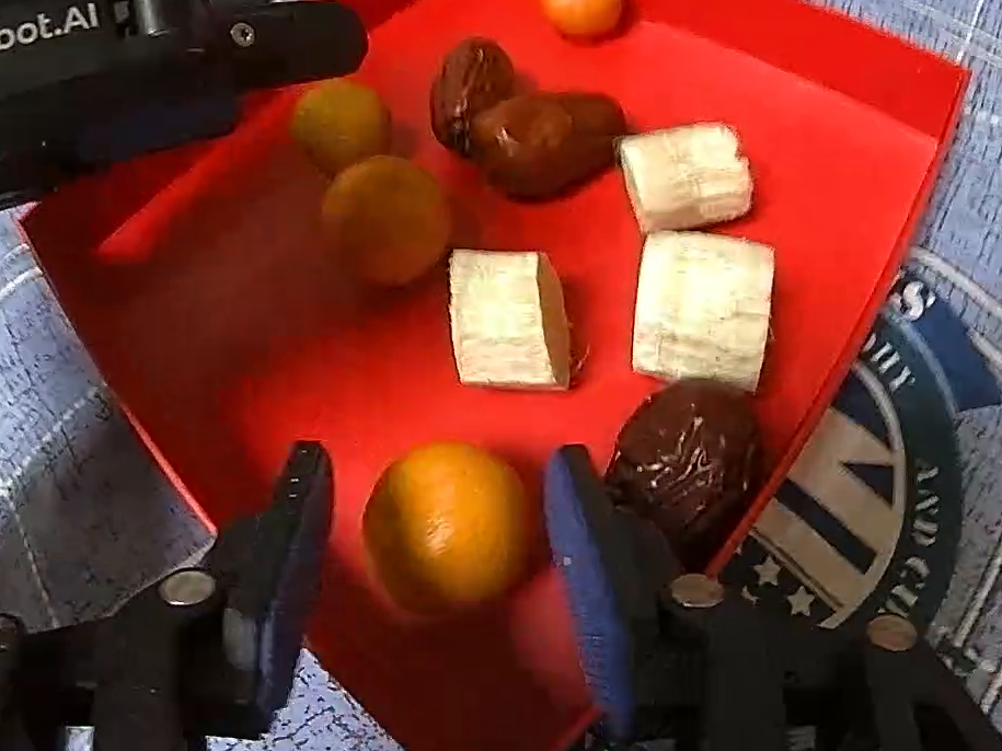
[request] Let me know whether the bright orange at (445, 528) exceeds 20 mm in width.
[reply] Yes.
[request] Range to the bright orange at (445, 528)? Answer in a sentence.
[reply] The bright orange at (445, 528) appears at a camera distance of 11.2 cm.
